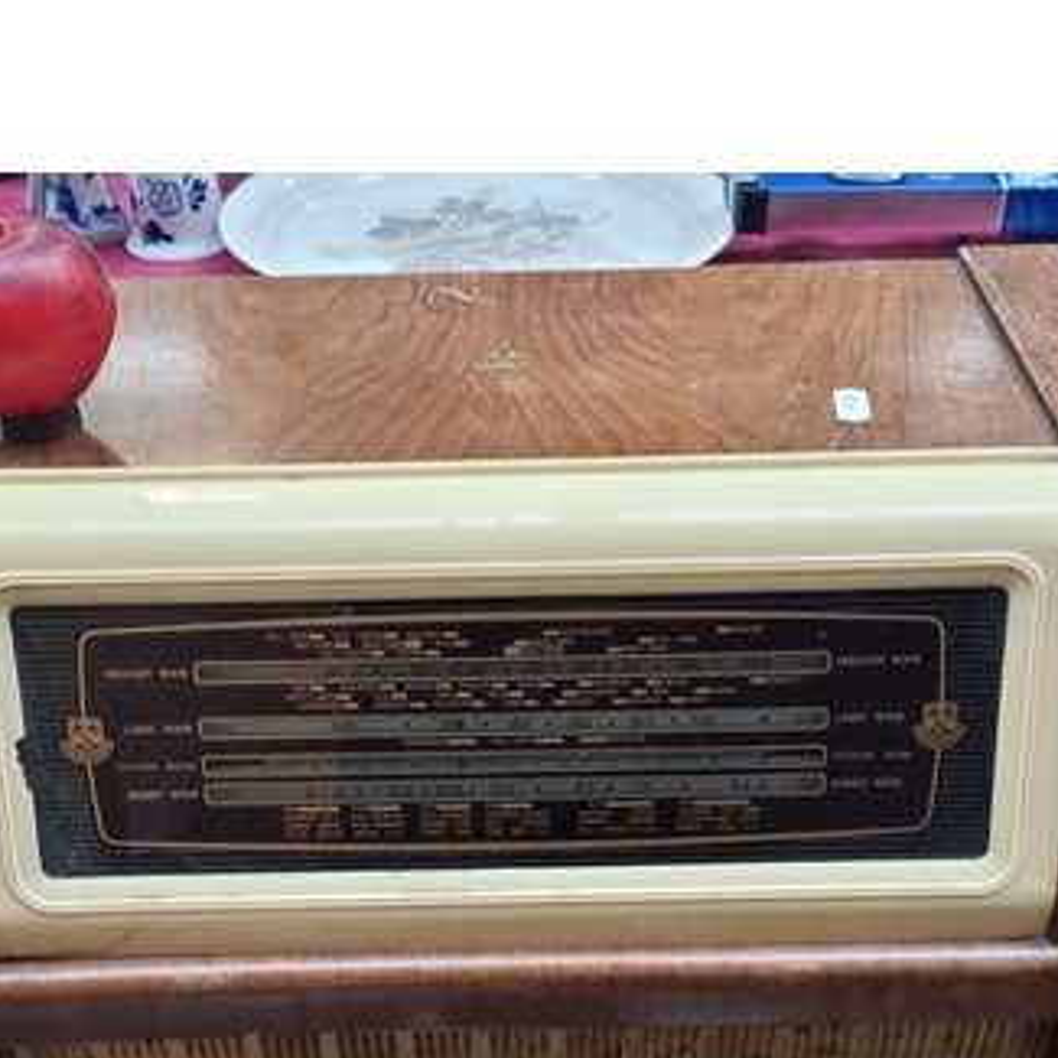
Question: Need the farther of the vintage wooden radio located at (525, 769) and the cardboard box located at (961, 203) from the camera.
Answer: The cardboard box.

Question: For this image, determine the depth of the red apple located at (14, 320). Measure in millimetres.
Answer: The camera is 901mm from the red apple located at (14, 320).

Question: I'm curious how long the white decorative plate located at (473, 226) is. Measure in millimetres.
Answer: Roughly 273mm at its longest.

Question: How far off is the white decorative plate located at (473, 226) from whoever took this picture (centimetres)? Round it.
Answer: The white decorative plate located at (473, 226) sits about 140cm away.

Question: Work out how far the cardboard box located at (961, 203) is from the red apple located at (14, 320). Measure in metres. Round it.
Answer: Approximately 0.66m.

